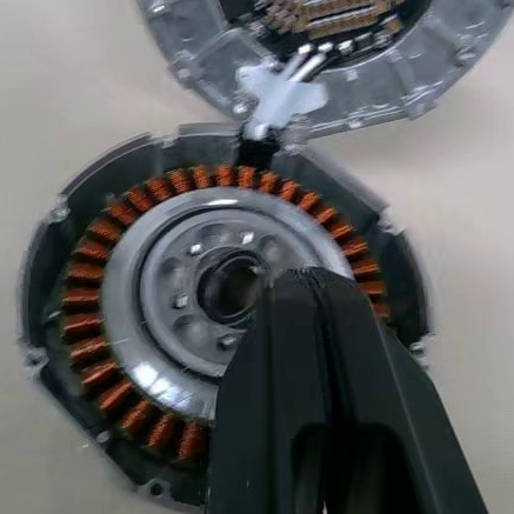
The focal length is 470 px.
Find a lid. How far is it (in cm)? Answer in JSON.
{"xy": [406, 19], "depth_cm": 11.5}
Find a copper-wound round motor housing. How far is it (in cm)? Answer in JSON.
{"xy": [151, 252], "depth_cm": 10.9}
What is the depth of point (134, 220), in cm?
11.5
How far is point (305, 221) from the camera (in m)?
0.121
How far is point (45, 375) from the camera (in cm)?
9.0
